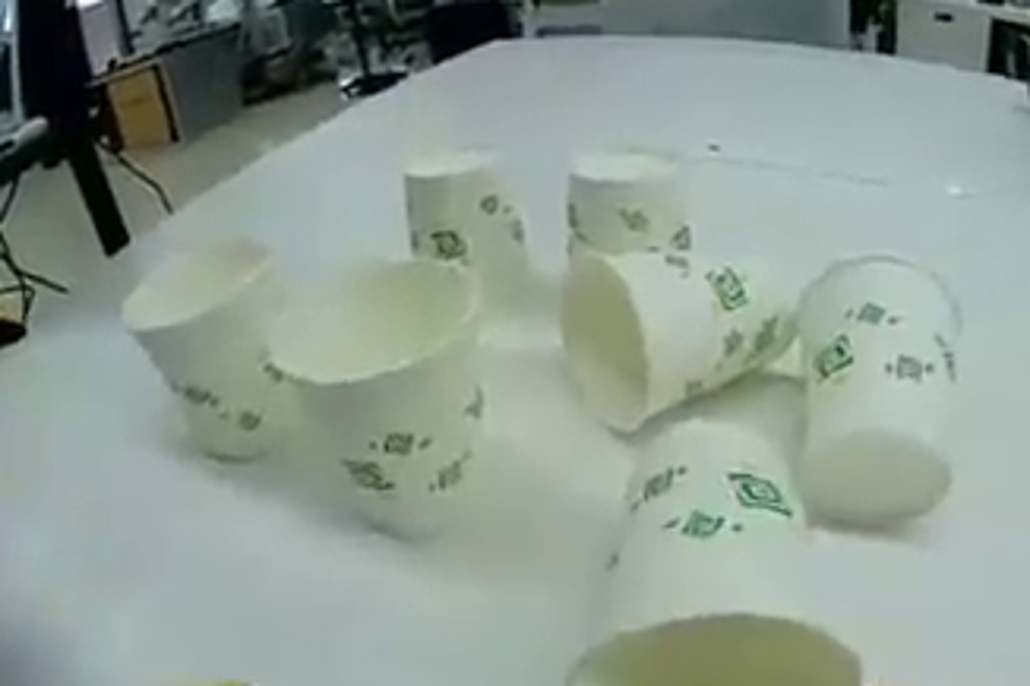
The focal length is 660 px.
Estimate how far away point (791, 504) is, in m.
0.17
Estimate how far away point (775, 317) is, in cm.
27.0
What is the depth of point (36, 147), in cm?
41.9
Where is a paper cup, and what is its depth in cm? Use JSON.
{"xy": [355, 390], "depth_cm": 19.1}
